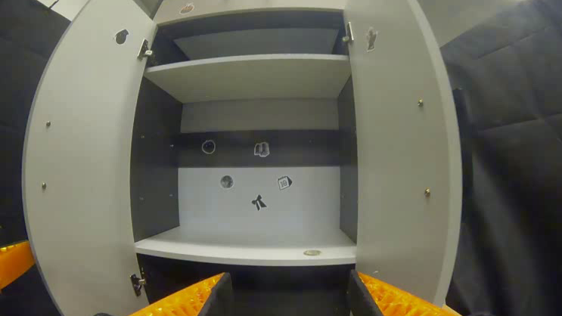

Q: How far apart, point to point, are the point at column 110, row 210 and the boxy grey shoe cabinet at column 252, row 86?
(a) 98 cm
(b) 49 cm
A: b
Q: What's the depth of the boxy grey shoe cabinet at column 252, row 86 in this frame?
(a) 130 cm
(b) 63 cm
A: b
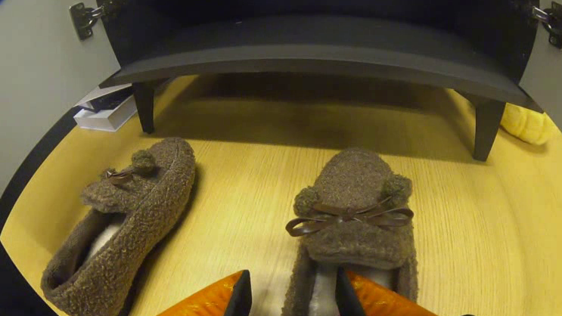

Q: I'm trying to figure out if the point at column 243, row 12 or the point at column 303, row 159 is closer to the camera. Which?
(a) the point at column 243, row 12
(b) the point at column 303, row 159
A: b
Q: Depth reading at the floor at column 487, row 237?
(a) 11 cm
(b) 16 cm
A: b
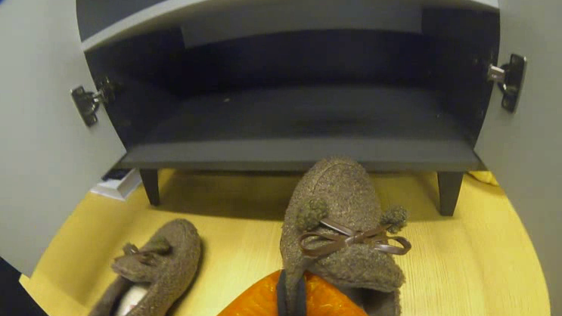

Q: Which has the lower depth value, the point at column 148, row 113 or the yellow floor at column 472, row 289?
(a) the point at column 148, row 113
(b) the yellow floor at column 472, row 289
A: b
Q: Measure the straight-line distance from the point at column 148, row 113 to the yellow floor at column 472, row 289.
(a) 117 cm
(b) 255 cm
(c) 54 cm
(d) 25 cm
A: c
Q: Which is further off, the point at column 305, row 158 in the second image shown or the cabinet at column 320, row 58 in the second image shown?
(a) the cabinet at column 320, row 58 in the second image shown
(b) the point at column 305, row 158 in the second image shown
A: b
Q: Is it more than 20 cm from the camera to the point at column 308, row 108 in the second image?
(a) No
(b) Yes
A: b
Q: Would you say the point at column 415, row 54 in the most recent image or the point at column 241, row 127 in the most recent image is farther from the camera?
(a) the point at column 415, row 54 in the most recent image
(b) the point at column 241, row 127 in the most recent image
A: a
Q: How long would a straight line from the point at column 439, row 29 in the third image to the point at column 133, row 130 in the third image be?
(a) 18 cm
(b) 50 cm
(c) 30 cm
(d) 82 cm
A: b
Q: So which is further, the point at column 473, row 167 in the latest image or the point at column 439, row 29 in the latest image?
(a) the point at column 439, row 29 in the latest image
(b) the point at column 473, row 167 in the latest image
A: a
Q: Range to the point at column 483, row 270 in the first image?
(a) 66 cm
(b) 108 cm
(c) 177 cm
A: a
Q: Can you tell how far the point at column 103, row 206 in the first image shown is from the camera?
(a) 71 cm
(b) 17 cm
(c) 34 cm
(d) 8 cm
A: c
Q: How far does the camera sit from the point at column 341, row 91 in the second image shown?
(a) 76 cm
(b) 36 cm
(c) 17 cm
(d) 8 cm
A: b
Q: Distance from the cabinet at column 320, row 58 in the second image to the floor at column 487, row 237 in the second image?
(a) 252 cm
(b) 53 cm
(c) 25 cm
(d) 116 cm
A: c
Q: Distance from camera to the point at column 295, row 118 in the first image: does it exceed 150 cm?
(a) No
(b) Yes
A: a
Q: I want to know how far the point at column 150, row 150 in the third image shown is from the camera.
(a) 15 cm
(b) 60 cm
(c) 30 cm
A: c
